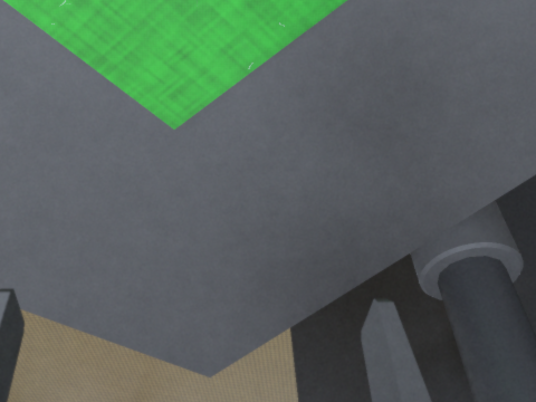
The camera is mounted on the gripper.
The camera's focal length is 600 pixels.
Laterally, the surface at (11, 24) lies away from the gripper tips by 13 cm left.
The surface at (217, 96) lies roughly 32 cm from the fingertips.
The forward offset of the surface at (11, 24) from the gripper's fingertips along the tool axis is 27 cm.
